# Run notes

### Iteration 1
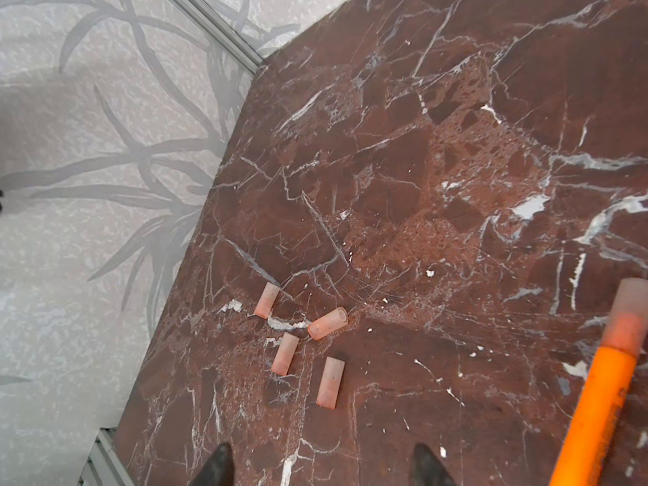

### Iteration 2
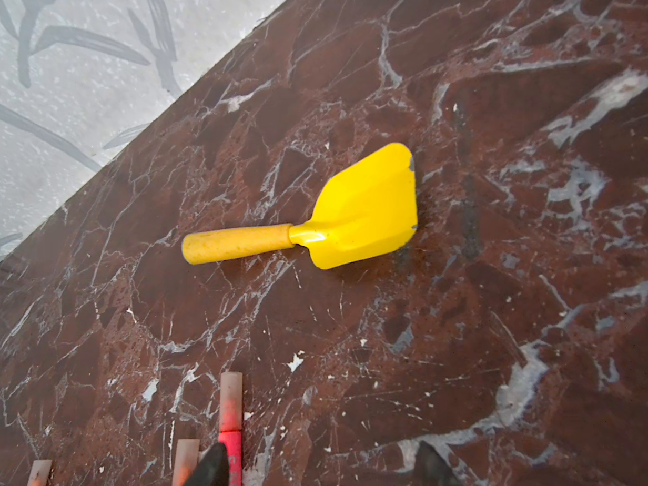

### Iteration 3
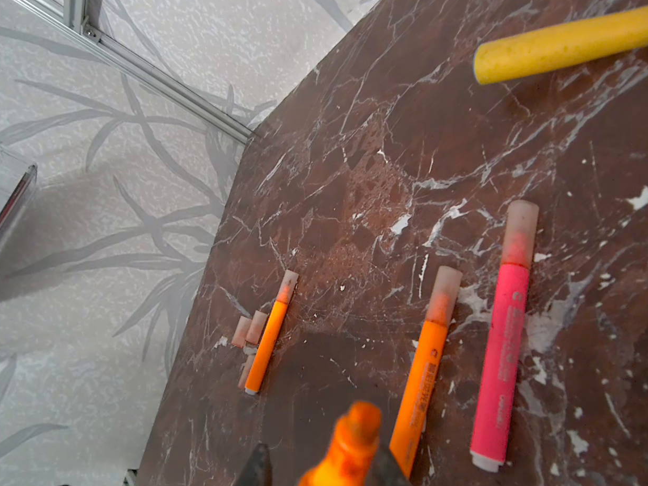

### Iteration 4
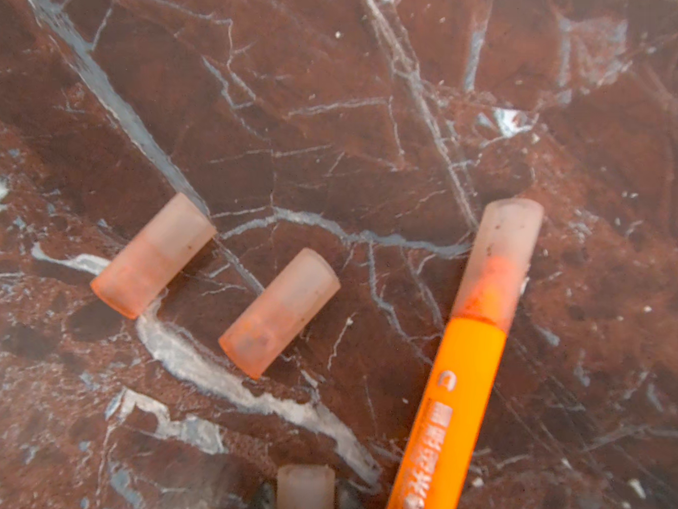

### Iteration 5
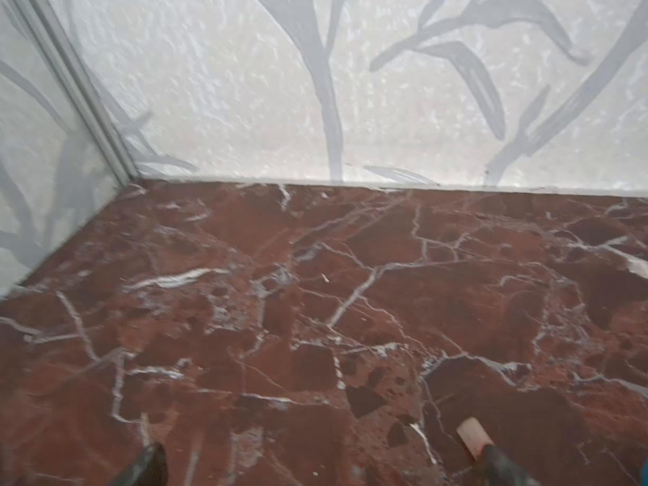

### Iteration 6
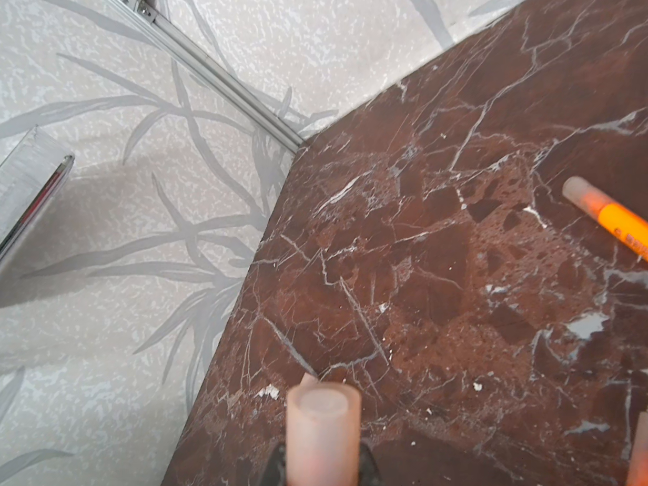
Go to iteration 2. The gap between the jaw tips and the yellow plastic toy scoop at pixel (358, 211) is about 17.1 cm.
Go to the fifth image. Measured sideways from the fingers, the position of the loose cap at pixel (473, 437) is 10.4 cm right.
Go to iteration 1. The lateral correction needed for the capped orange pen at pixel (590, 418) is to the right.
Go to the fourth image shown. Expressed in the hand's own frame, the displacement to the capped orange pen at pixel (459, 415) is 4.2 cm right, 2.3 cm up and 0.4 cm forward.
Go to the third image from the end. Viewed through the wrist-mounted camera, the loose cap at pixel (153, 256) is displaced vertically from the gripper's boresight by 5.4 cm up.
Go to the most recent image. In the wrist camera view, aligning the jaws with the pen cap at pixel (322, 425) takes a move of 0.2 cm right and 3.1 cm up.
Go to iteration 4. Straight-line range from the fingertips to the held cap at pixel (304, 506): 0.5 cm.
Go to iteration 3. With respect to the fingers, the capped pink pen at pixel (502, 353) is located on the right.
